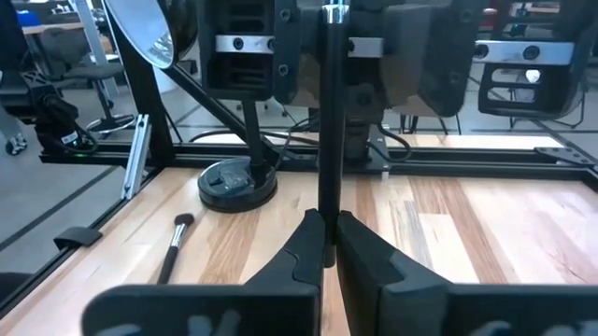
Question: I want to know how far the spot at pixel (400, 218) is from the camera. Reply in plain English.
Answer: 16.5 inches or so.

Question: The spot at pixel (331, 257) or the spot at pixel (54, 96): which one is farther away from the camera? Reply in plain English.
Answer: The spot at pixel (54, 96), I'd say.

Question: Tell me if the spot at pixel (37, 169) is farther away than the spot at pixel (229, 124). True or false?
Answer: True.

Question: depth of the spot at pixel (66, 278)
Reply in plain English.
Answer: Maybe 13.9 inches.

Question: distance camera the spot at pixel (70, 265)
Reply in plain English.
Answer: That's 14.6 inches.

